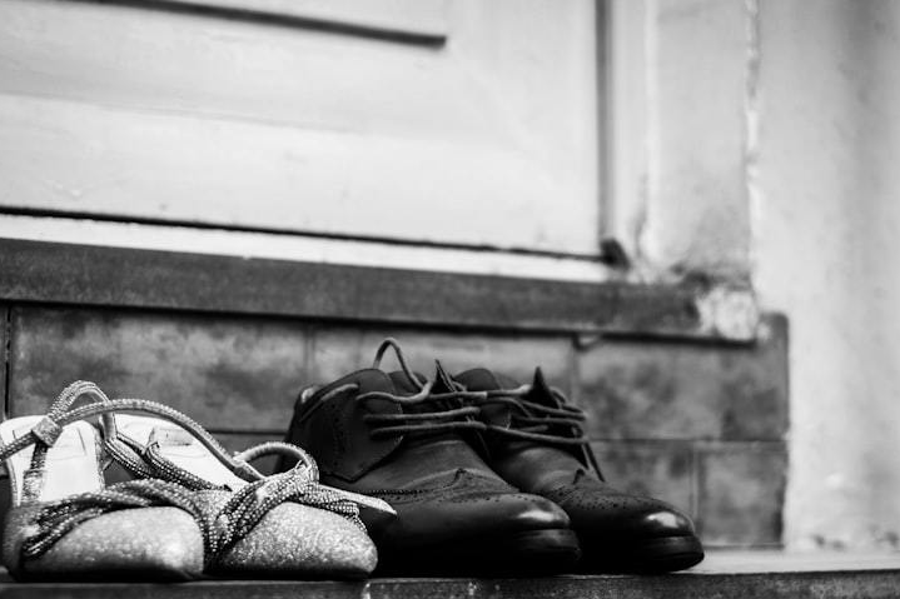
Query: I want the one farther from the camera, the dark leather shoe @ 428,478 or pixel 413,64. Format: JSON
Result: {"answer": "pixel 413,64"}
Query: depth of pixel 626,61 relative to pixel 616,559, how much more
[millimetres] Format: JSON
Result: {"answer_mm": 423}
Query: How far back from the lens is pixel 154,343, in millimetres? Format: JSON
Result: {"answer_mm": 1096}
Query: What is the Euclidean distance between the dark leather shoe @ 428,478 and pixel 616,559, in millimetres? Format: JSON
Result: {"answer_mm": 112}
